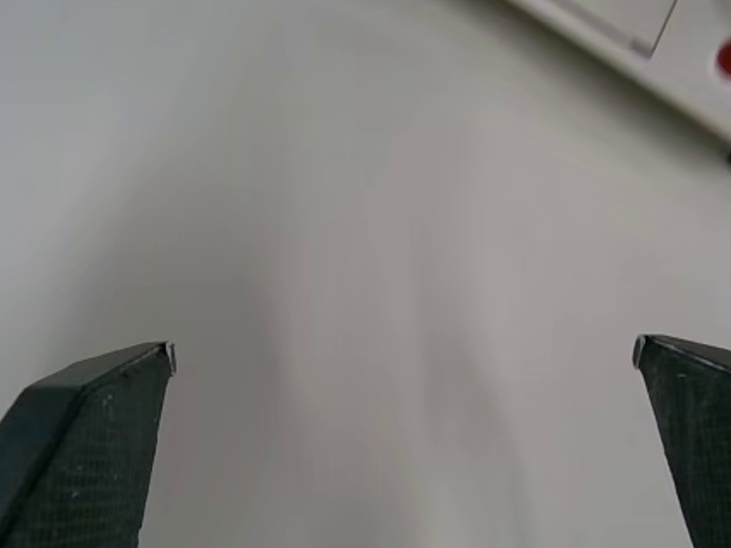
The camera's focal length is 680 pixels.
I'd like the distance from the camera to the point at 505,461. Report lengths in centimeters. About 15.5 cm.
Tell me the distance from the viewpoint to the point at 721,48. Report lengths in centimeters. About 22.4 cm.
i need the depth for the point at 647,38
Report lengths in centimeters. About 24.4 cm.
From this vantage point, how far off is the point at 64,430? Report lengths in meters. About 0.067 m.
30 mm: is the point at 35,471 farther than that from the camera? Yes.
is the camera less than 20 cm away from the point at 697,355 Yes.
